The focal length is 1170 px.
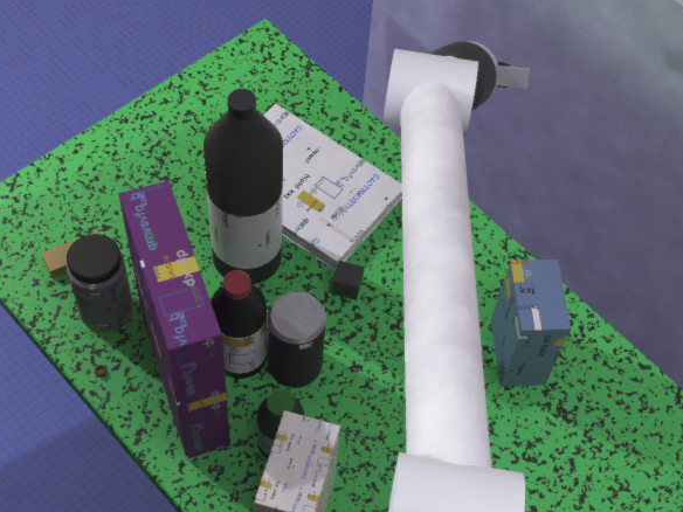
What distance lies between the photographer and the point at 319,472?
1.176 meters

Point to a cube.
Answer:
(347, 279)

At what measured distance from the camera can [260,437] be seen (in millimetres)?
1315

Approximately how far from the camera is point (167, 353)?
1125mm

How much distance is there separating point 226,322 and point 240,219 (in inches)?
4.92

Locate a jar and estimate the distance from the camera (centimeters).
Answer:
(99, 282), 132.4 centimeters

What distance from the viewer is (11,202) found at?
1514 millimetres

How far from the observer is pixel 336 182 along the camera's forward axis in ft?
5.009

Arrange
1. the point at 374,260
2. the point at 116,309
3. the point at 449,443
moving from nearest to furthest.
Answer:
the point at 449,443
the point at 116,309
the point at 374,260

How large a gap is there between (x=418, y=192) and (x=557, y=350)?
470mm

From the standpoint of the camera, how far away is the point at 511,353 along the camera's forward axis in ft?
4.405

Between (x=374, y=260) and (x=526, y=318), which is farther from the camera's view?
(x=374, y=260)

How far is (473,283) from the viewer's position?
0.866m

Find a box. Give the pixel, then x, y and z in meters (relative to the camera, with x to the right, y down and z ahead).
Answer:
[296,484], at (-0.045, 0.228, 1.168)

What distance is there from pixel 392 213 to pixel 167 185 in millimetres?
411

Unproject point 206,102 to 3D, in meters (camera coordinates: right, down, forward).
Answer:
(-0.186, -0.212, 1.617)

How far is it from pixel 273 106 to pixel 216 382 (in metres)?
0.509

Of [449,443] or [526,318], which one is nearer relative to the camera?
[449,443]

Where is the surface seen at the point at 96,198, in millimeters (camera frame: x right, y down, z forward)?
(-319, -75, 1525)

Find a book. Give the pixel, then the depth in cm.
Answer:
(329, 192), 151.8 cm

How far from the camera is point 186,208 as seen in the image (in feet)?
4.998
